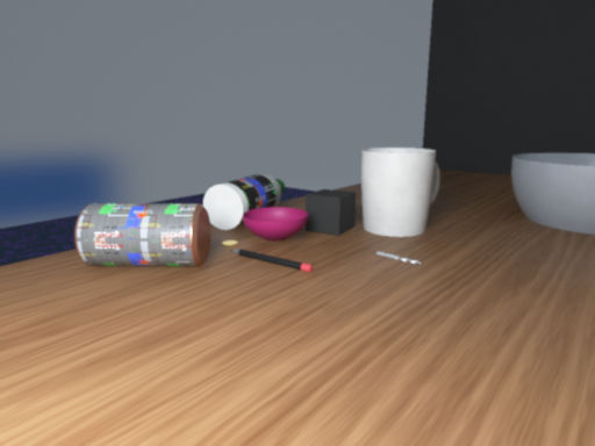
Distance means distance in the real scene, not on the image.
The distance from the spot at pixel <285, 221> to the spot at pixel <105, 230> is 24 cm.
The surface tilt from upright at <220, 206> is 0°.
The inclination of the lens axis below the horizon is 14°.
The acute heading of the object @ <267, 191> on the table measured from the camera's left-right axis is 68°.
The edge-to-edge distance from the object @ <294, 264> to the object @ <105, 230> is 3 cm.
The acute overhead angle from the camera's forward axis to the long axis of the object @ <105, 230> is 88°.
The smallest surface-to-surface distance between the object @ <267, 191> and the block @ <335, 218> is 8 cm.
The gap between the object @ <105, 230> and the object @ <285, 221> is 6 cm.
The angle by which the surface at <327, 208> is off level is 90°.
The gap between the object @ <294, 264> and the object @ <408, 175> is 16 cm.
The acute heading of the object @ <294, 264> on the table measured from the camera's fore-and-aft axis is 56°.
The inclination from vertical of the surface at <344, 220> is 0°.
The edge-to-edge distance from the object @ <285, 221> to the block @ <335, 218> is 1 cm.
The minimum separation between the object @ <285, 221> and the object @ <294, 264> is 4 cm.
